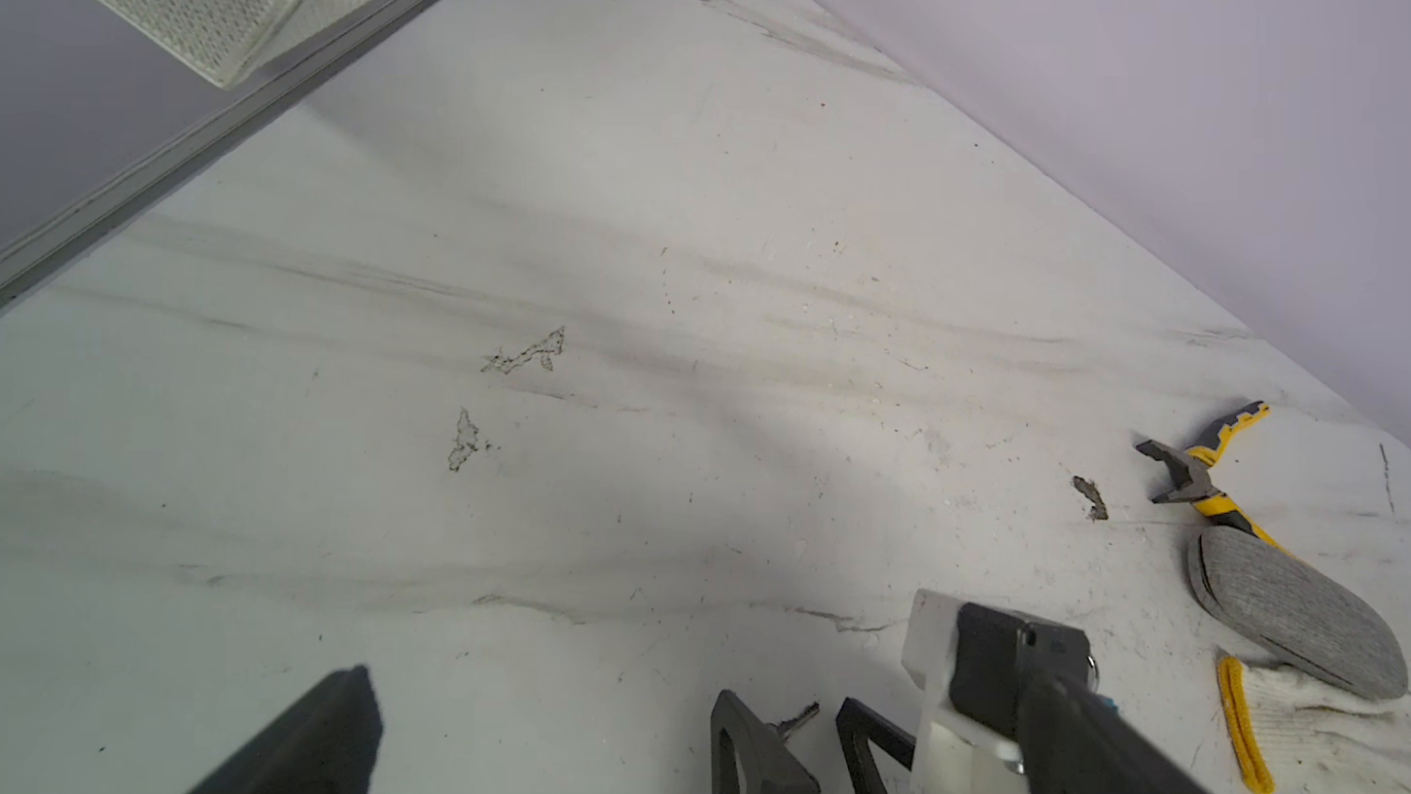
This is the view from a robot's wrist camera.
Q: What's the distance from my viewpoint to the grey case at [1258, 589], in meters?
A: Approx. 0.410 meters.
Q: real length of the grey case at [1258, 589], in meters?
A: Approx. 0.157 meters.
